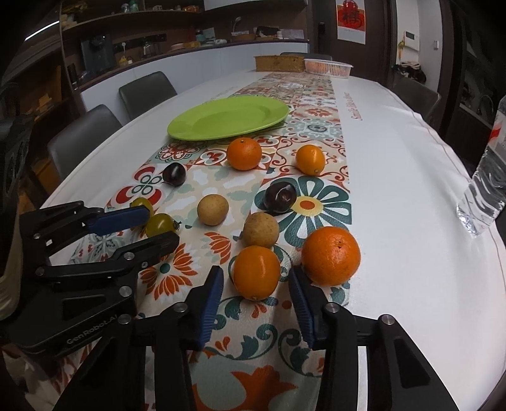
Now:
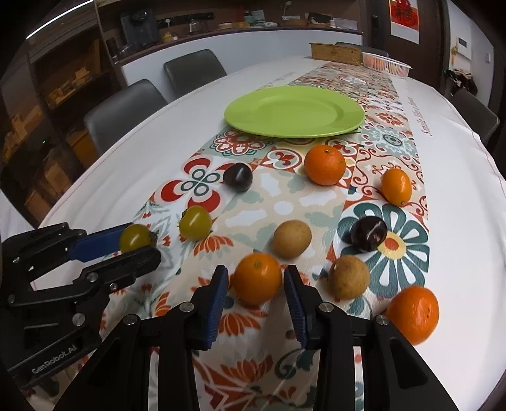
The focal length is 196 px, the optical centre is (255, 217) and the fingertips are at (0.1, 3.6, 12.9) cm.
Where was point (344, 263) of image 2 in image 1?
[251, 217]
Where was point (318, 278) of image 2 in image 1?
[238, 239]
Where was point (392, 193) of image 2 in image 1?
[305, 165]
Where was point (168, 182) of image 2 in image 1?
[121, 189]
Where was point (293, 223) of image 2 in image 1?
[210, 195]
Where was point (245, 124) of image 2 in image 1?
[183, 134]
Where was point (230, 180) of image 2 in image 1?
[167, 177]
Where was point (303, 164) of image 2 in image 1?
[227, 157]
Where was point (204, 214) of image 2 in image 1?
[149, 206]
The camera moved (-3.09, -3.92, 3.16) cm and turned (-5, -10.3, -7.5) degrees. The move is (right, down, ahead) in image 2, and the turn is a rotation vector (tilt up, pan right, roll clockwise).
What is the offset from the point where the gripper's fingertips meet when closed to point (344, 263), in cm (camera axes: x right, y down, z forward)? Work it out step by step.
Match in image 1: (251, 217)
Lens distortion: too large to triangulate
Estimated depth ≈ 10.9 cm
Right of the camera ≈ 5.5 cm
Down from the camera ≈ 2.8 cm
Offset = (right, down, depth) − fingertips = (5.5, 2.8, 10.9) − (0.1, 3.6, 12.9) = (5.4, -0.8, -2.0) cm
Is that point where the fingertips would close? no
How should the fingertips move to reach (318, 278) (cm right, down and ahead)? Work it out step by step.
Match in image 1: (238, 239)
Lens distortion: too large to triangulate
Estimated depth ≈ 12.8 cm
Right of the camera ≈ 4.4 cm
Down from the camera ≈ 4.3 cm
Offset = (right, down, depth) − fingertips = (4.4, 4.3, 12.8) − (0.1, 3.6, 12.9) = (4.3, 0.7, -0.1) cm
Is that point where the fingertips would close? maybe
